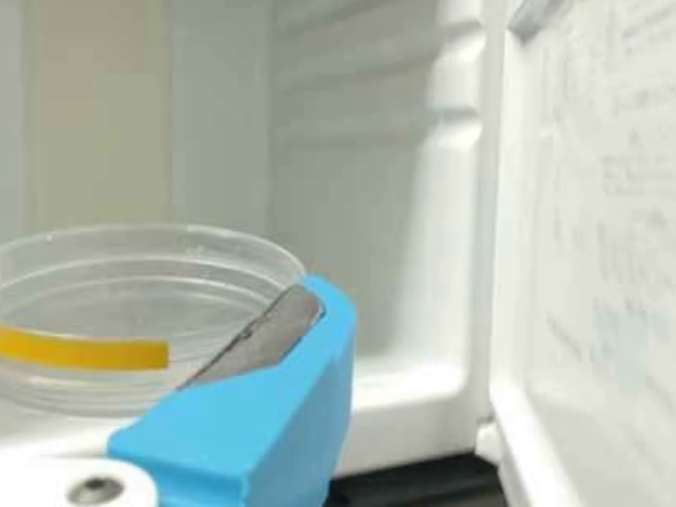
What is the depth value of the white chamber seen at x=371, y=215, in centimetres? 45.4
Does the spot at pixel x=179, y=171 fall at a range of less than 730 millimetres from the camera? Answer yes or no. Yes
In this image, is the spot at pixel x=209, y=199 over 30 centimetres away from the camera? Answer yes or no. Yes
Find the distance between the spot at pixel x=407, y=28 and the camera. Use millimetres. 410
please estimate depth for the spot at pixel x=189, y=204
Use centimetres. 56.4
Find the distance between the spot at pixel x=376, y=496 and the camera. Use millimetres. 358
